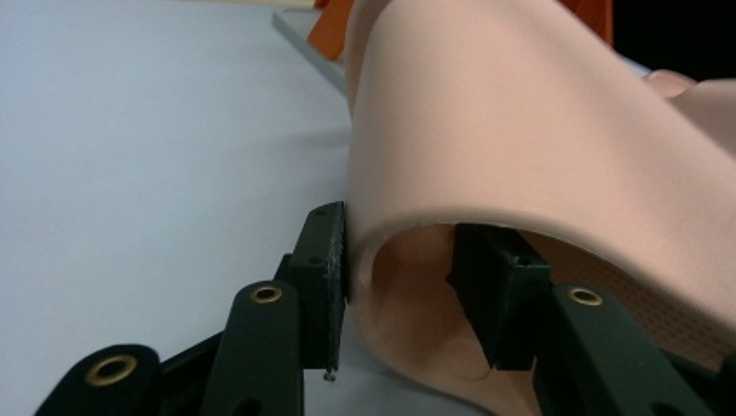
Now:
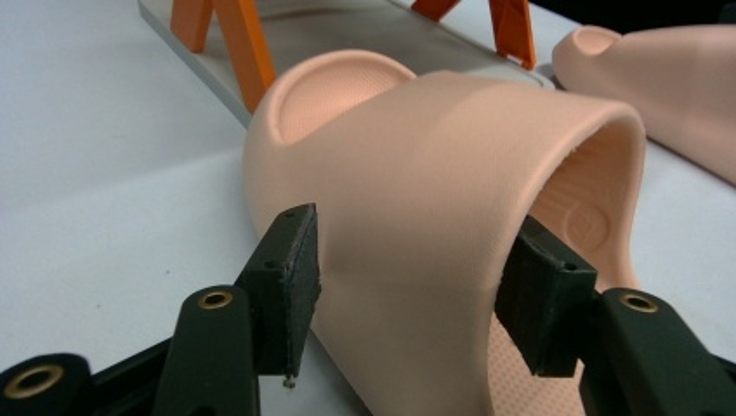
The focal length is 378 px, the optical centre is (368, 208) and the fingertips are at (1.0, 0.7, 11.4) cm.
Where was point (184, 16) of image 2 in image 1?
[325, 29]
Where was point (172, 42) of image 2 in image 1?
[305, 50]
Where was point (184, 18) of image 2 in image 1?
[325, 30]
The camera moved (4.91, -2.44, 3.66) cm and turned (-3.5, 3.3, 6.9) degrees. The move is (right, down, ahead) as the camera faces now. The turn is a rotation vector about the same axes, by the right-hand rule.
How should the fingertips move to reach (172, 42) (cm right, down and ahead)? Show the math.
Same point in image 1: (305, 50)
Lens distortion: small
Corrected for the turn = (305, 50) rotated by (3.5, -3.3, -6.9) degrees = (260, 30)
Shift in x = 260 - 172 = 88 px
Pixels from centre = 260 - 368 = -108 px
Depth = (focal length · move right - pixels from centre · move ahead) / shift = (378 · 4.91 - (-108) · 3.66) / 88 = (1855.98 - (-395.28)) / 88 = 2251.26 / 88 = 25.6 cm
Right of the camera = (x - centre x) · depth / focal length = (172 - 368) · 25.6 / 378 = -13.3 cm
Down from the camera = (y - centre y) · depth / focal length = (42 - 208) · 25.6 / 378 = -11.2 cm
From the fingertips = (right, down, depth) - fingertips = (-13.3, -11.2, 25.6) - (1.0, 0.7, 11.4) = (-14.3, -11.9, 14.2) cm
Between the fingers? no
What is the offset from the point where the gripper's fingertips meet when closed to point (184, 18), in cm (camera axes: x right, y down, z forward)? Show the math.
Same point in image 1: (325, 30)
Lens distortion: small
Corrected for the turn = (325, 30) rotated by (3.5, -3.3, -6.9) degrees = (278, 7)
Shift in x = 278 - 184 = 94 px
Pixels from centre = 278 - 368 = -90 px
Depth = (focal length · move right - pixels from centre · move ahead) / shift = (378 · 4.91 - (-90) · 3.66) / 94 = (1855.98 - (-329.4)) / 94 = 2185.38 / 94 = 23.2 cm
Right of the camera ≈ -11.4 cm
Down from the camera ≈ -11.8 cm
From the fingertips = (right, down, depth) - fingertips = (-11.4, -11.8, 23.2) - (1.0, 0.7, 11.4) = (-12.4, -12.5, 11.8) cm
Between the fingers? no
